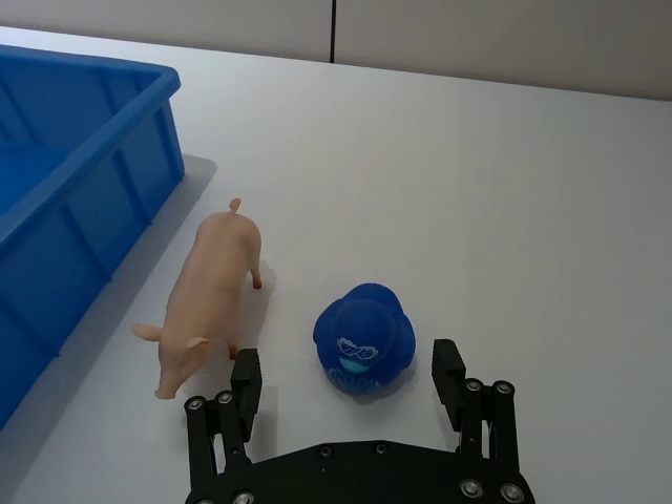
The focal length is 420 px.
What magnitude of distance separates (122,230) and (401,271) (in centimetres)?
16.0

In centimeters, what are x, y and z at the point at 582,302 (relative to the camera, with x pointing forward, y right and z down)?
(23.2, 14.0, 2.8)

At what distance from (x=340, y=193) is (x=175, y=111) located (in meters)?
0.179

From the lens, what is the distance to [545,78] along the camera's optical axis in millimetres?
431

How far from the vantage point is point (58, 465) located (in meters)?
0.163

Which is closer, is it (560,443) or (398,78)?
(560,443)

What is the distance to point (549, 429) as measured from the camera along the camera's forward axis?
0.182 m

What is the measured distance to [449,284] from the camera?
23.8cm

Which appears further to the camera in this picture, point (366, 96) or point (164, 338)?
point (366, 96)

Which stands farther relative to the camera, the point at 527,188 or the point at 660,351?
the point at 527,188

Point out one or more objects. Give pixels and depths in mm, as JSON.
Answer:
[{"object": "pig doll", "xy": [205, 298], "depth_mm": 168}, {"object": "tabletop", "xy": [503, 179], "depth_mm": 311}, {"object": "duck toy", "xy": [361, 341], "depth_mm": 164}]

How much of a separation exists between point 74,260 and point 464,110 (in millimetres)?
338

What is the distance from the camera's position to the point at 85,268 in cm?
20.4

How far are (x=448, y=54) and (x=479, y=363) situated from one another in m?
0.351

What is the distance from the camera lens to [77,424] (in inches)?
6.84

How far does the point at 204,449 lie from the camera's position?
13.0 cm

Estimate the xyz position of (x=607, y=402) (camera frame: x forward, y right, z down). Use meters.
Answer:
(0.192, 0.128, 0.070)

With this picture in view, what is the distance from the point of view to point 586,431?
0.598ft
